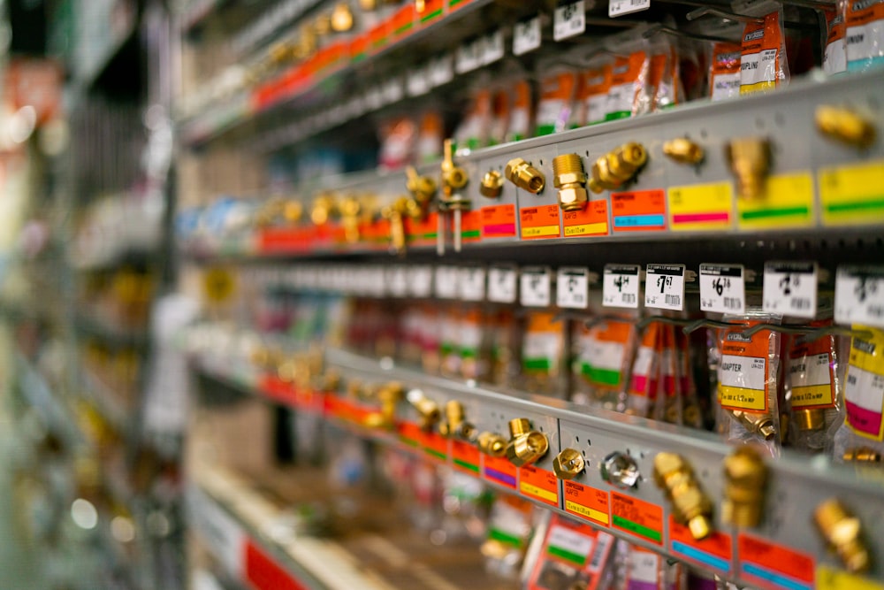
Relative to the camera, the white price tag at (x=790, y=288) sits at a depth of 962 millimeters.
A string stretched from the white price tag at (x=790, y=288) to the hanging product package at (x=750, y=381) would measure 159 millimeters.
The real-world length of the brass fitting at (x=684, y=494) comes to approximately 75 millimeters.
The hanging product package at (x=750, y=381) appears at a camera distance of 1099 millimeters.
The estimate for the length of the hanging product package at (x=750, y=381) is 113 millimeters.
